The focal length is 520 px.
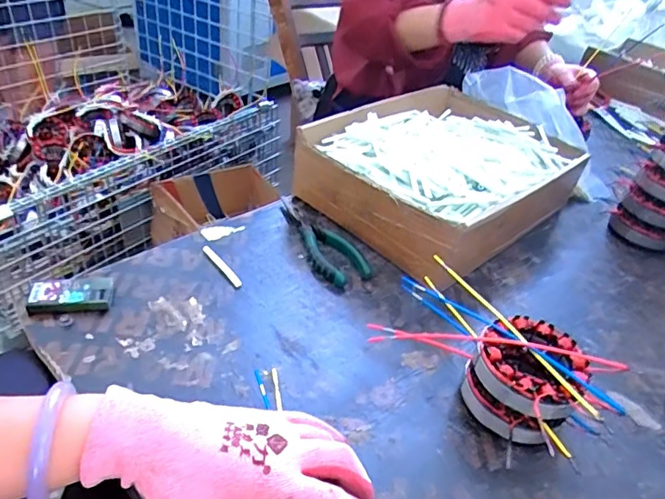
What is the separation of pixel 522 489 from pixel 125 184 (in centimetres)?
96.5

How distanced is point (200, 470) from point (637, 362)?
0.442 meters

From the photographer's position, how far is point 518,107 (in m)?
0.738

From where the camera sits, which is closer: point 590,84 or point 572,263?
point 572,263

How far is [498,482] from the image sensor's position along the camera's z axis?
1.276 ft

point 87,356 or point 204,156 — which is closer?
point 87,356

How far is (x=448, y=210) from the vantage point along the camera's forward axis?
0.548m

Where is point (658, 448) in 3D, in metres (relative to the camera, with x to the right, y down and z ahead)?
(0.271, 0.166, 0.433)

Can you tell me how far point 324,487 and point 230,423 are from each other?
66 mm

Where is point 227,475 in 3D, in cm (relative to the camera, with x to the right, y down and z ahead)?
(-5.8, 12.3, 28.4)

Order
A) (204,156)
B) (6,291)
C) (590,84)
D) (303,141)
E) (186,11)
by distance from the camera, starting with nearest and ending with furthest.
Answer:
(303,141), (590,84), (6,291), (204,156), (186,11)

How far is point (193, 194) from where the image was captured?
3.919ft

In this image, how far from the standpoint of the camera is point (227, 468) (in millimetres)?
285

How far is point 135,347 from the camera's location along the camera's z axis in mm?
440

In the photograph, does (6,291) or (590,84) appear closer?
(590,84)

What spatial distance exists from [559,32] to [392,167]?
3.446 ft

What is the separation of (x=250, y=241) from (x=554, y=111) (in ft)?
1.414

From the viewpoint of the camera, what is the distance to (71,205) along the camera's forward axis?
39.56 inches

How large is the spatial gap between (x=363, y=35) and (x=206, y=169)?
0.562 meters

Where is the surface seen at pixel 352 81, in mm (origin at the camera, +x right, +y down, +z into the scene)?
(40, -335, 1033)

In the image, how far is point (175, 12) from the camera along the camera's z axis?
1.392 metres

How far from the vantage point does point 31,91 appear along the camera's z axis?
4.751 feet

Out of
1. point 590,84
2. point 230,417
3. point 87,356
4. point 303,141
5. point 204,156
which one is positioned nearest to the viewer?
point 230,417
